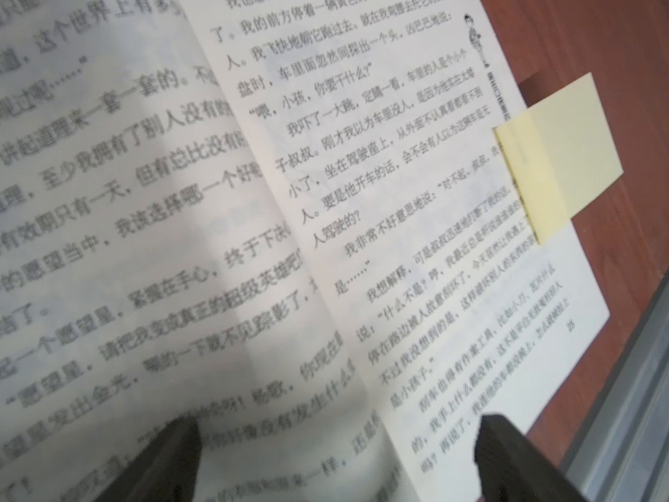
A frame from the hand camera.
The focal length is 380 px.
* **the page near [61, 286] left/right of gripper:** left
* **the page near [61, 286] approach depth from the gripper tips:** 1.0 centimeters
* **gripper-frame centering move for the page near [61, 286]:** left: 6.7 centimeters, then up: 3.2 centimeters
